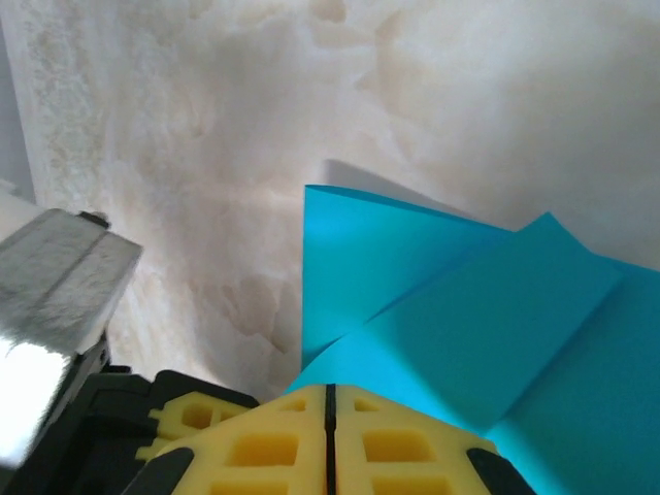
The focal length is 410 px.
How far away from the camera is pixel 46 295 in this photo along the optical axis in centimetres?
7.8

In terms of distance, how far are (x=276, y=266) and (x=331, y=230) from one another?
0.037 m

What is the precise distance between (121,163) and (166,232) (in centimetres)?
7.1

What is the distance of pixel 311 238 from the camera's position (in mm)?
123

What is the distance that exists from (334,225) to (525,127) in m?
0.055

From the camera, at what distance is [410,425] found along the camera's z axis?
0.071 m

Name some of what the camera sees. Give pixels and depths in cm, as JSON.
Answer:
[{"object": "paper sheet", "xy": [464, 330], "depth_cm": 7.3}, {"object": "grey metal block", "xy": [57, 272], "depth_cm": 8.2}, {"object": "worktop", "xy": [310, 93], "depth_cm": 11.7}]

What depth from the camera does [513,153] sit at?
7.9cm

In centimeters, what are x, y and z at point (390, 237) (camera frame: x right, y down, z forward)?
(1.5, -0.4, 10.1)

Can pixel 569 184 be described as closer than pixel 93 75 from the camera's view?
Yes

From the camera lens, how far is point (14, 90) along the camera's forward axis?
49.4cm

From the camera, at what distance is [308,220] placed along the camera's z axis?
12.2 cm

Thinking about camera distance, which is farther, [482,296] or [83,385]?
[83,385]

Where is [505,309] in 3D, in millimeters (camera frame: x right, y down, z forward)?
(29, 10, 67)

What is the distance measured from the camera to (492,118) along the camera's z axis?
0.265 ft

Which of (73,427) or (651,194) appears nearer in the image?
(651,194)

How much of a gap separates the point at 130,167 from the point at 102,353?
0.416 ft

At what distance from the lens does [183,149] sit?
7.26 inches
